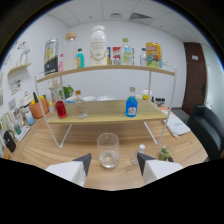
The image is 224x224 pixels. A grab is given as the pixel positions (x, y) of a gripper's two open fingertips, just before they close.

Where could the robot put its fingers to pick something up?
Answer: [[94, 147], [121, 145]]

